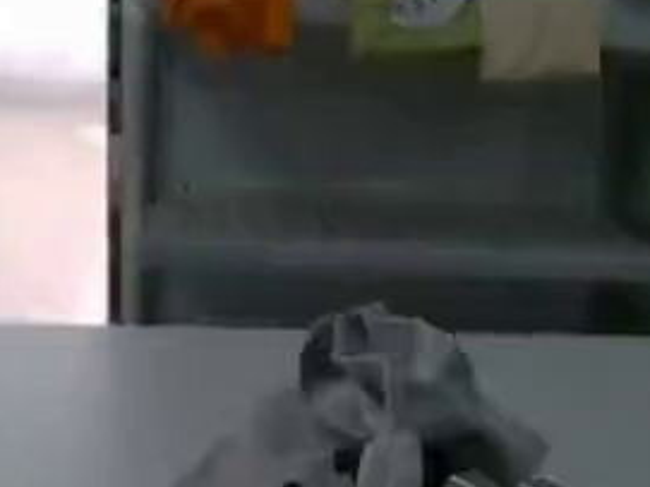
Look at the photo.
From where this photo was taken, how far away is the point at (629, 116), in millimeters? Roughly 1538 mm
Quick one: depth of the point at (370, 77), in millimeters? Roughly 1509 mm
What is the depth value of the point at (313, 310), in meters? Roughly 1.566 m
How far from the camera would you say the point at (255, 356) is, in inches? Roughly 23.1 in
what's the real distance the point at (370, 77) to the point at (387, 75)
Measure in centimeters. Roughly 3.3 cm
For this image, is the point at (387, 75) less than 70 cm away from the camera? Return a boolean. False
